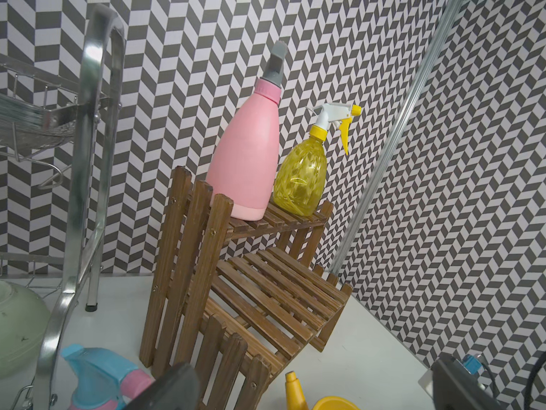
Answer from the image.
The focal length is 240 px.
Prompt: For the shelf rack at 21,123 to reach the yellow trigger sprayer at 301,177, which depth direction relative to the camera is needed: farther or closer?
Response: farther

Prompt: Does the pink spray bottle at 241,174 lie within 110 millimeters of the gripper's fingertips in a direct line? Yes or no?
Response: no

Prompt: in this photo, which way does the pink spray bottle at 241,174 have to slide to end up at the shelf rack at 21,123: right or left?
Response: left

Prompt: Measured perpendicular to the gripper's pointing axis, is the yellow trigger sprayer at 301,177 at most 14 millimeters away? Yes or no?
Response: no

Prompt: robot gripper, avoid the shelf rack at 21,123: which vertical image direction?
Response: down

